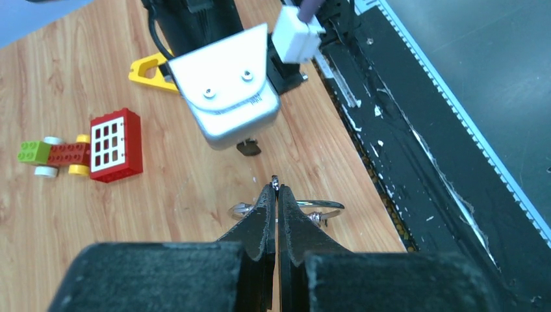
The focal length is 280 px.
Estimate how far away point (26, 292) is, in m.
0.402
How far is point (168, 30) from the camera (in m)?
0.187
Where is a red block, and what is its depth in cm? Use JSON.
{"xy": [67, 154], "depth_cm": 42.1}
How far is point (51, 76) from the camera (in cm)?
51.9
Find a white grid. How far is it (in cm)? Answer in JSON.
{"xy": [108, 131], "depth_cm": 41.1}
